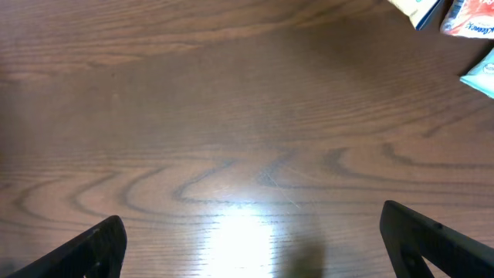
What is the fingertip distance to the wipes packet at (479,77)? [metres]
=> 0.37 metres
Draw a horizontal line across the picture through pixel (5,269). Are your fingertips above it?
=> yes
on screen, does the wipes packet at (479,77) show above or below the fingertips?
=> above
